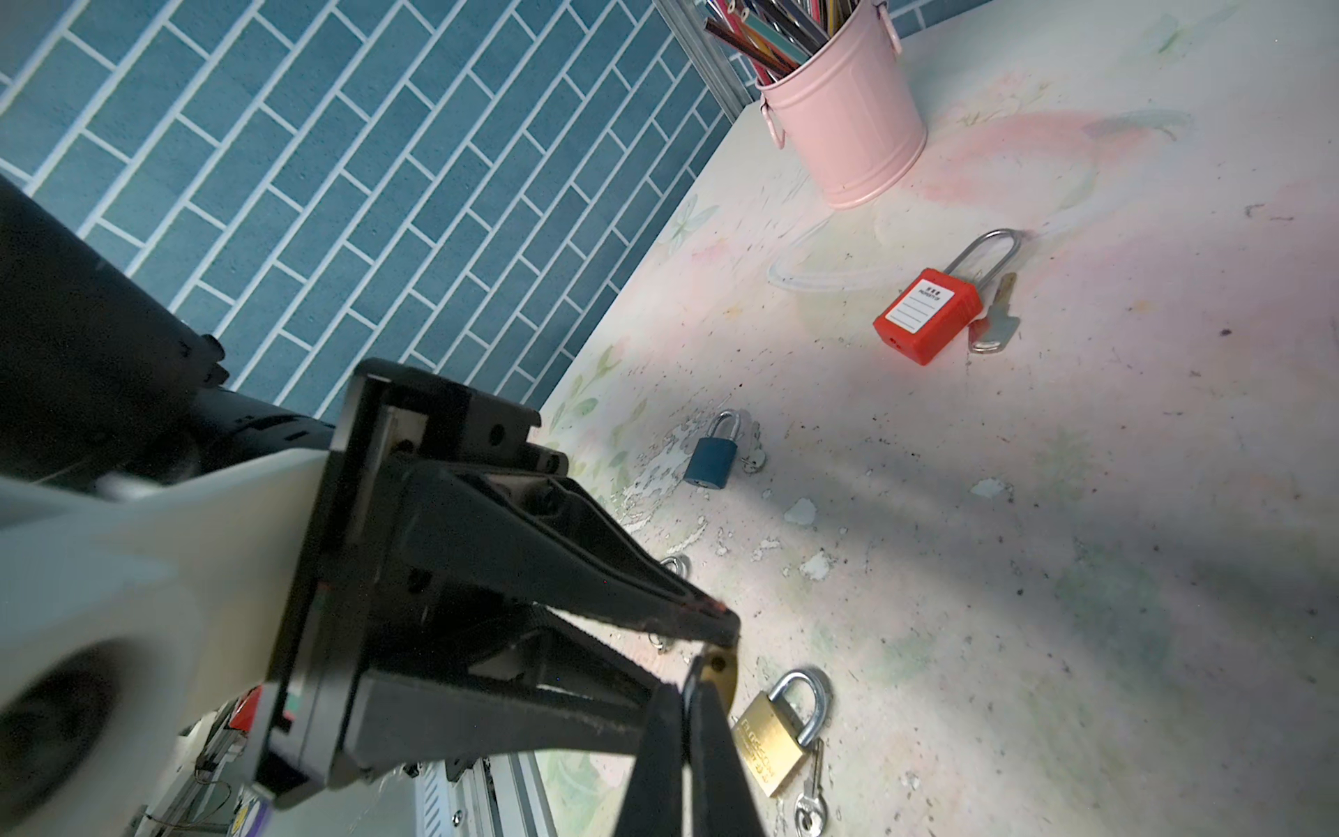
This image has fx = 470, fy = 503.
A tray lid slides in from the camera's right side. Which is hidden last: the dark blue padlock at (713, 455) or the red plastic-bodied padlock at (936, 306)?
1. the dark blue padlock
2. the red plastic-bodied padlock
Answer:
1
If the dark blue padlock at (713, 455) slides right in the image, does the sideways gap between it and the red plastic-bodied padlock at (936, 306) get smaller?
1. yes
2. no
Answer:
1
